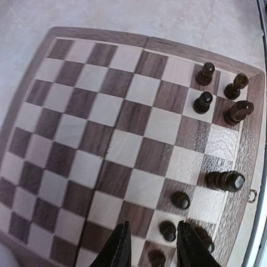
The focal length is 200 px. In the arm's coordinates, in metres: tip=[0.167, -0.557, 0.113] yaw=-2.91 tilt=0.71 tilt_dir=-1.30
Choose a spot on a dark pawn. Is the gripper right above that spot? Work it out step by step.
Dark pawn: at (168, 230)
Going straight down, the gripper lands at: (155, 210)
Gap right in the image: about 0.010 m
Gap up in the image: about -0.018 m
Image right, in the arm's axes = (cos(yaw), sin(yaw)) = (cos(-2.91), sin(-2.91)) = (-0.973, -0.230)
Image up, in the arm's axes = (-sin(yaw), cos(yaw)) = (0.230, -0.973)
Move = gap right * image right + gap up * image up = 0.010 * (-0.973, -0.230) + (-0.018) * (0.230, -0.973) = (-0.014, 0.015) m
New position = tip + move = (0.167, -0.557) + (-0.014, 0.015) = (0.153, -0.542) m
Distance to move = sqrt((-0.014)^2 + 0.015^2) = 0.021 m
Lined up (within 0.02 m)? 0.021 >= 0.02, so no
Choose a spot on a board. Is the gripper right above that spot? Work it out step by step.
Board: at (83, 32)
Going straight down, the gripper lands at: (155, 210)
Gap right in the image: about -0.085 m
Gap up in the image: about 0.204 m
Image right, in the arm's axes = (cos(yaw), sin(yaw)) = (cos(-2.91), sin(-2.91)) = (-0.973, -0.230)
Image up, in the arm's axes = (-sin(yaw), cos(yaw)) = (0.230, -0.973)
Move = gap right * image right + gap up * image up = -0.085 * (-0.973, -0.230) + 0.204 * (0.230, -0.973) = (0.130, -0.179) m
New position = tip + move = (0.167, -0.557) + (0.130, -0.179) = (0.297, -0.736) m
Distance to move = sqrt(0.130^2 + (-0.179)^2) = 0.221 m
Lined up (within 0.02 m)? 0.221 >= 0.02, so no
